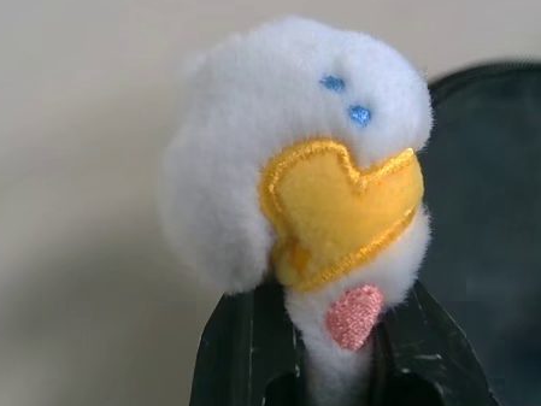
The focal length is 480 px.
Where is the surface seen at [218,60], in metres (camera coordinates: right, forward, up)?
(-0.008, 0.070, 0.021)

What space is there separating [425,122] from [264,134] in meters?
0.026

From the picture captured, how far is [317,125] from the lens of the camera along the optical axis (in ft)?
0.217

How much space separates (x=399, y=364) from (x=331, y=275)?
0.014m

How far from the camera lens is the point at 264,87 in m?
0.068

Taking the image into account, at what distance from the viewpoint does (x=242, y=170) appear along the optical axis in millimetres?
67

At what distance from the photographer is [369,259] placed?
6.4cm

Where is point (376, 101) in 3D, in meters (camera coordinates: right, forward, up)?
(0.015, 0.068, 0.014)

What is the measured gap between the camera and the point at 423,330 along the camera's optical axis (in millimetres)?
66

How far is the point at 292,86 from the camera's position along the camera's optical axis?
6.8 cm

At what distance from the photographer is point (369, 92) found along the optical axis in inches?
2.69

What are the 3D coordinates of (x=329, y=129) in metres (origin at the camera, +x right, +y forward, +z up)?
(0.008, 0.066, 0.010)

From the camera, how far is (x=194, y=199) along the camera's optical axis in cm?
6.8

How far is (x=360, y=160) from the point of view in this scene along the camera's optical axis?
0.216 feet
